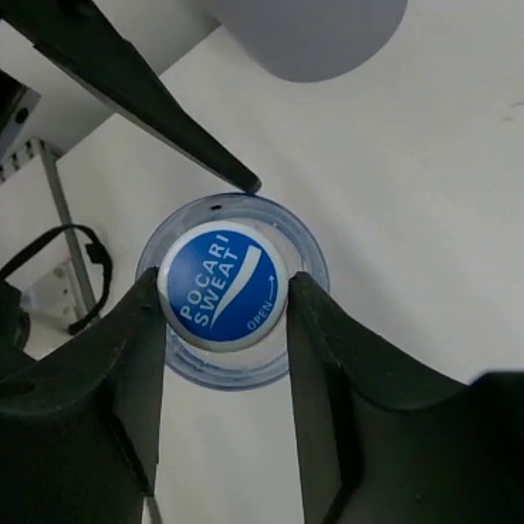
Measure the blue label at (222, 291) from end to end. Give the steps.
True size ≈ 2.4 cm
Opposite edges: (222, 230), (222, 341)
Apparent size = 341 − 230 = 111 px
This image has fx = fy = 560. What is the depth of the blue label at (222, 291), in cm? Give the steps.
Depth = focal length × true size / apparent size = 560 × 2.4 / 111 = 12.1 cm
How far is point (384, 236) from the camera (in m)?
0.51
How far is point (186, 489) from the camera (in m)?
0.51
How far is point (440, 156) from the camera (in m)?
0.52
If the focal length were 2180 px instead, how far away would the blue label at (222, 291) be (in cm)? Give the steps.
Depth = focal length × true size / apparent size = 2180 × 2.4 / 111 = 47.1 cm
